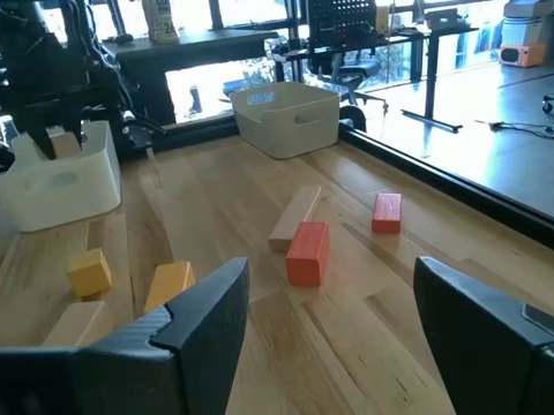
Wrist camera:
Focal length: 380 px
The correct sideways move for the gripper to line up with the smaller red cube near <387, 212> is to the right.
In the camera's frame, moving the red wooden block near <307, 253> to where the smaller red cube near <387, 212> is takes 8.7 centimeters to the right, 3.4 centimeters up and 7.5 centimeters forward.
